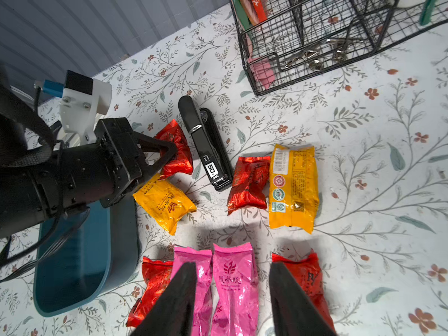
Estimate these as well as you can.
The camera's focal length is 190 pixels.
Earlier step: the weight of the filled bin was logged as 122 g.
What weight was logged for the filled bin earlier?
The filled bin's weight was logged as 122 g.

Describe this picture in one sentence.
A robot arm with a black gripper is over a floral-patterned tablecloth with red, yellow and pink packets, a black stapler, a blue bin and a wire basket on it.

how much further forward from fingertips to the stapler located at [206, 145]
Reply in plain English.
Still 0.213 m.

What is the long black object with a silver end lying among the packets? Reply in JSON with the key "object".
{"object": "stapler"}

If the gripper were to line up with the stapler located at [206, 145], would it shift left or right? Reply in plain English.
Left for the stapler located at [206, 145].

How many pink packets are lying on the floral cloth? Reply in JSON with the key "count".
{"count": 2}

